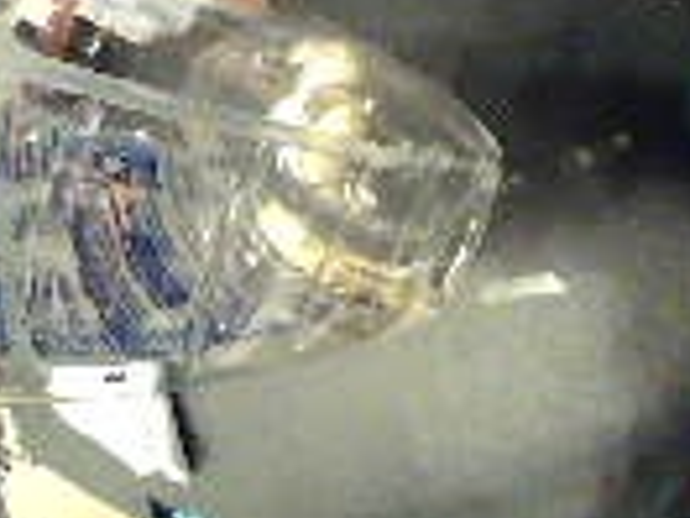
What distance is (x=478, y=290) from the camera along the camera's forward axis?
24.6 centimetres

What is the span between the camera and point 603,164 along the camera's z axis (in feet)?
0.67

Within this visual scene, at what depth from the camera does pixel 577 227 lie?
0.21m

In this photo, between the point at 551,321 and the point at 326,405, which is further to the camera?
the point at 326,405

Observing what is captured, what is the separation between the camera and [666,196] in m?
0.19

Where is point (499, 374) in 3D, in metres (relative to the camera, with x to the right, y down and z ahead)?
(0.090, 0.075, 0.240)

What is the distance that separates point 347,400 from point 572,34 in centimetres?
30.0

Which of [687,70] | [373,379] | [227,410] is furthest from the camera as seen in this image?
[227,410]

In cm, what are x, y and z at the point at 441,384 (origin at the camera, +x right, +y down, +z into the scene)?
(5.8, 8.3, 25.9)

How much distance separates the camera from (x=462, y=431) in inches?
9.94

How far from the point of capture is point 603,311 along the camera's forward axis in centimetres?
20.9

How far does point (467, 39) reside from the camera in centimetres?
24.4

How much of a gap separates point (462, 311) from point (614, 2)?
234 mm

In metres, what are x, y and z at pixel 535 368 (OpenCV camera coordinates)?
(0.109, 0.073, 0.230)

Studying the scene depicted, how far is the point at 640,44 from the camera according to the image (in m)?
0.18

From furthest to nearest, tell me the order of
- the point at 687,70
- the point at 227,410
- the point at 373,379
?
the point at 227,410 → the point at 373,379 → the point at 687,70

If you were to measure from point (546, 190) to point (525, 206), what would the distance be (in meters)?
0.02

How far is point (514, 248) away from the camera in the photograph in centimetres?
23.4

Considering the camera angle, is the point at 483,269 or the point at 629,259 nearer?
the point at 629,259

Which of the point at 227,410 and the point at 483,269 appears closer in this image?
the point at 483,269

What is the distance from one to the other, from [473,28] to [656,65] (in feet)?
0.44

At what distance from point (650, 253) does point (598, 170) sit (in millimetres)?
60

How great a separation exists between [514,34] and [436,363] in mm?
231
